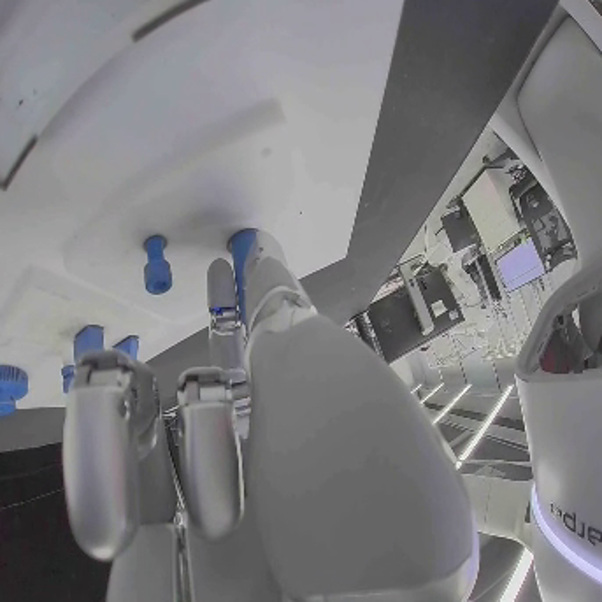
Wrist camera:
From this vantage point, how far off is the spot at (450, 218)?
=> Around 2.033 m.
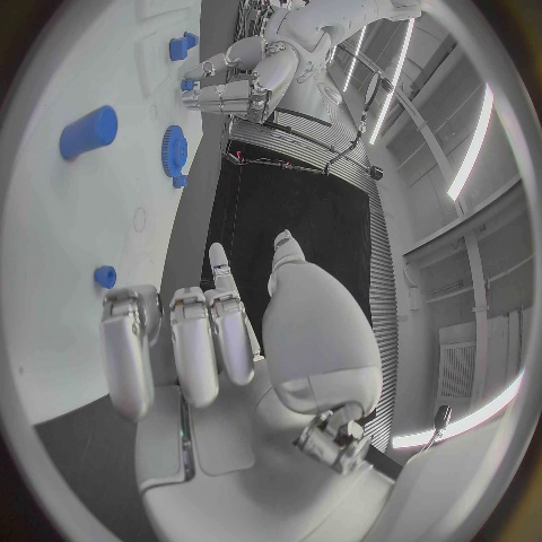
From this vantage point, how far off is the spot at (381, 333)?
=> Around 1.249 m.
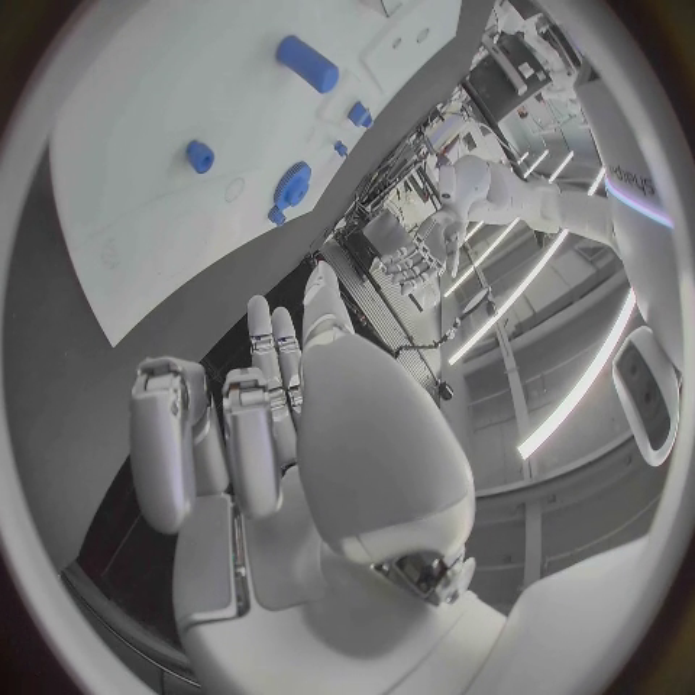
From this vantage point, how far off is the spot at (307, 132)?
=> Around 0.162 m.
